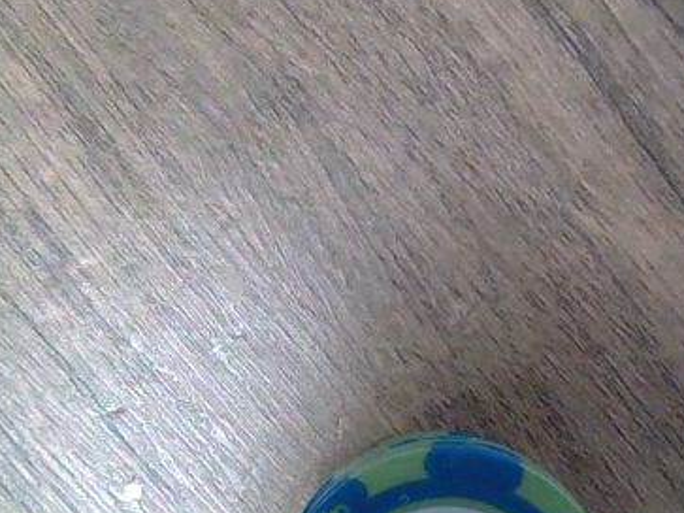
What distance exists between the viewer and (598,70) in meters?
0.100

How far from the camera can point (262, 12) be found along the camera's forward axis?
10.7cm

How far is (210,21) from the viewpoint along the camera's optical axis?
108mm

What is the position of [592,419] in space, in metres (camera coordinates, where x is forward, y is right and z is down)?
(0.103, 0.037, 0.024)

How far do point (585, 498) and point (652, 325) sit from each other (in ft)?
0.091

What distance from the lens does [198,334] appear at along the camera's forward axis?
0.110 m

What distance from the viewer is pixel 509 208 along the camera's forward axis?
0.103m

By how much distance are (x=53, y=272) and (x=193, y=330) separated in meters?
0.022

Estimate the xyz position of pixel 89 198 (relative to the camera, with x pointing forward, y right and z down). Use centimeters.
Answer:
(11.1, -3.6, -0.8)

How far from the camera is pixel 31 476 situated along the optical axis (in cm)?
11.5

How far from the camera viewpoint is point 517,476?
0.083 m

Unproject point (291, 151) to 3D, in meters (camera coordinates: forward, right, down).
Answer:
(0.107, -0.007, -0.015)

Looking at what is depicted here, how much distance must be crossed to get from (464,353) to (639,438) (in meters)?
0.029

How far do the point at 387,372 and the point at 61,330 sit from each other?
4.8 centimetres

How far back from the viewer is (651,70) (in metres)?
0.099

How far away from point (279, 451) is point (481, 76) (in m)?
0.061

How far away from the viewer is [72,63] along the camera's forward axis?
111 millimetres

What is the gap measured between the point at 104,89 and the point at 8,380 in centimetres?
4.5
